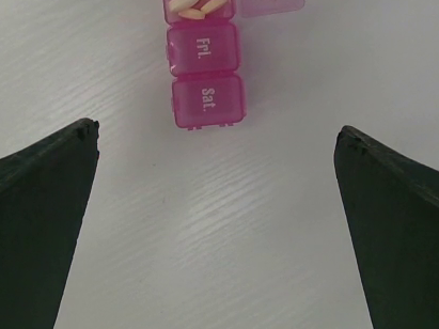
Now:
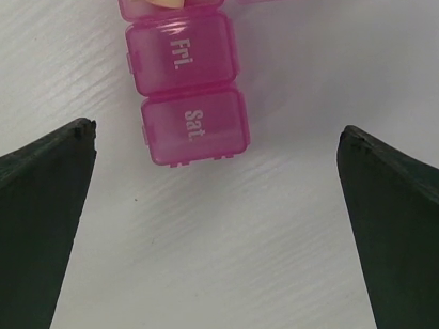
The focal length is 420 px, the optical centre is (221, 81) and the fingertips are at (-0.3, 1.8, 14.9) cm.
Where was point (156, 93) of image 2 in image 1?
[183, 75]
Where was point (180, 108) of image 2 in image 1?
[198, 86]
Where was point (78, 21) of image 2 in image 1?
[127, 27]
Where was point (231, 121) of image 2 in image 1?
[233, 98]
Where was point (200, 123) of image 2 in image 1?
[212, 98]
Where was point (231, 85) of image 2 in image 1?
[235, 73]
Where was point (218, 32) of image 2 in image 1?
[229, 36]
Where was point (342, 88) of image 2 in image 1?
[313, 80]
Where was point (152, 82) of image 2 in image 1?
[181, 67]
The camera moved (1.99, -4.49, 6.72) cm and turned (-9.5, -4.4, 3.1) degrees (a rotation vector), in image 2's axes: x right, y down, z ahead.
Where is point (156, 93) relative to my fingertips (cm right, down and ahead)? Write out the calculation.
Match in image 1: (183, 75)
Lens distortion: small
Without the rotation = (183, 75) rotated by (9.5, 4.4, -3.1) degrees = (213, 6)
Parallax in y = 6 - 93 = -87 px
Pixels from centre = 6 - 81 = -75 px
Depth = (focal length * move down - pixels from centre * move ahead) / parallax = (420 * (-4.49) - (-75) * 6.72) / (-87) = (-1885.8 - (-504)) / (-87) = -1381.8 / (-87) = 15.9 cm
Right of the camera = (x - centre x) * depth / focal length = (156 - 221) * 15.9 / 420 = -2.5 cm
Down from the camera = (y - centre y) * depth / focal length = (93 - 81) * 15.9 / 420 = 0.5 cm
From the fingertips = (right, down, depth) - fingertips = (-2.5, 0.5, 15.9) - (-0.3, 1.8, 14.9) = (-2.2, -1.3, 1.0) cm
Between the fingers? no
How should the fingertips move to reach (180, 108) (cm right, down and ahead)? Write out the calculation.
Match in image 1: (198, 86)
Lens distortion: small
Without the rotation = (198, 86) rotated by (9.5, 4.4, -3.1) degrees = (229, 16)
Parallax in y = 16 - 108 = -92 px
Pixels from centre = 16 - 81 = -65 px
Depth = (focal length * move down - pixels from centre * move ahead) / parallax = (420 * (-4.49) - (-65) * 6.72) / (-92) = (-1885.8 - (-436.8)) / (-92) = -1449 / (-92) = 15.8 cm
Right of the camera = (x - centre x) * depth / focal length = (180 - 221) * 15.8 / 420 = -1.5 cm
Down from the camera = (y - centre y) * depth / focal length = (108 - 81) * 15.8 / 420 = 1.0 cm
From the fingertips = (right, down, depth) - fingertips = (-1.5, 1.0, 15.8) - (-0.3, 1.8, 14.9) = (-1.2, -0.8, 0.9) cm
Between the fingers? maybe
